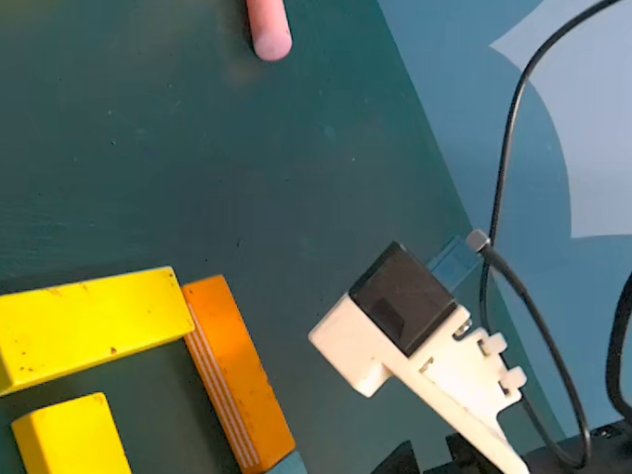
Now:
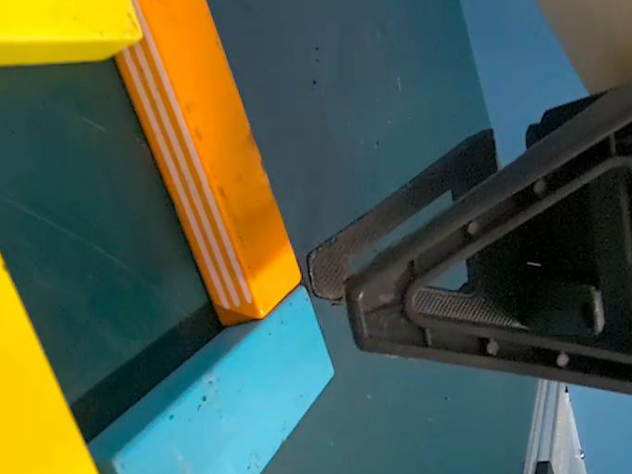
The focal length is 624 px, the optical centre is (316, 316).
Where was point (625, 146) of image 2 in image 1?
moved
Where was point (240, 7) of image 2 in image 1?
[262, 284]
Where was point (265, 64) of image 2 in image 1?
[279, 314]
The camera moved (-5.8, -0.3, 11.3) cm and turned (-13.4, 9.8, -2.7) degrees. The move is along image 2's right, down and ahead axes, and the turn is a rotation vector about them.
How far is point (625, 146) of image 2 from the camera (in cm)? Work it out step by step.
Match in image 1: it moved, so can't triangulate
Depth: about 13.7 cm
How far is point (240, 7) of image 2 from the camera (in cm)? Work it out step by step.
Match in image 1: (262, 284)
Lens distortion: small, but non-square pixels can throw off triangulation
Depth: about 19.8 cm
